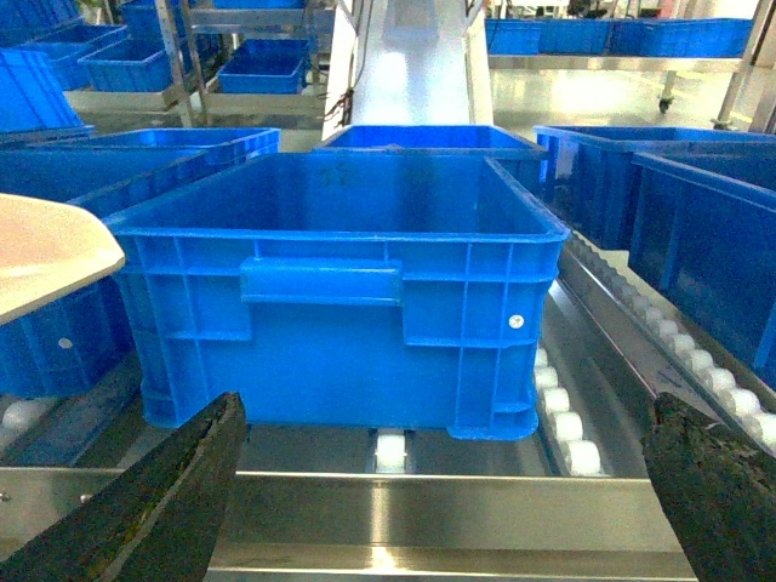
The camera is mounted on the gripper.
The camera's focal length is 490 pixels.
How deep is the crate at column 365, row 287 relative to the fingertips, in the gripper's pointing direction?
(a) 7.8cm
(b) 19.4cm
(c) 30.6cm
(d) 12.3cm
b

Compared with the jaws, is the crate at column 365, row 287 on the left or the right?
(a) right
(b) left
b

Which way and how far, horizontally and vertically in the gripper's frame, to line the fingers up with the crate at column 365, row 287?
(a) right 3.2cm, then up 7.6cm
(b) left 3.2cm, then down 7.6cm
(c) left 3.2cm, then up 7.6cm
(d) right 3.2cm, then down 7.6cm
b

